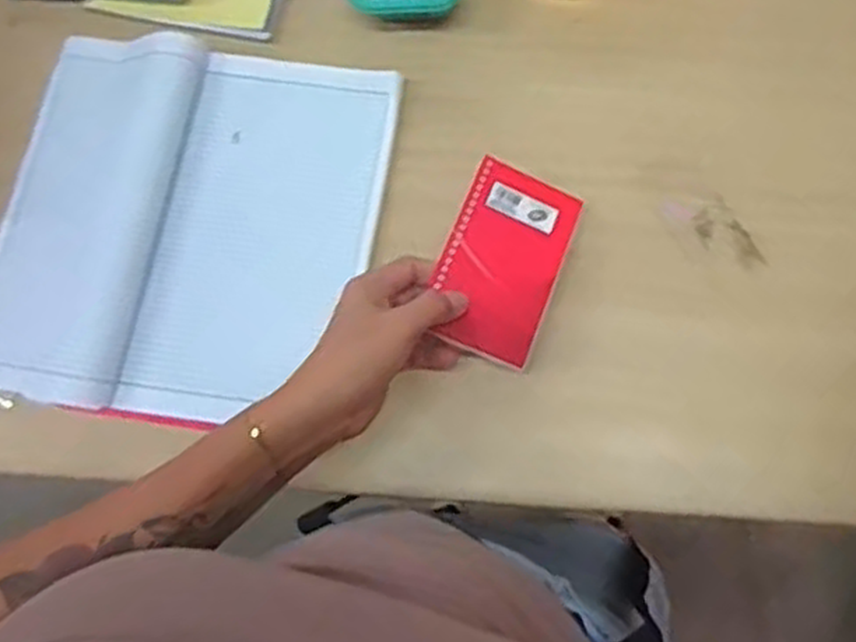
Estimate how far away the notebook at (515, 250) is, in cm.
59.1
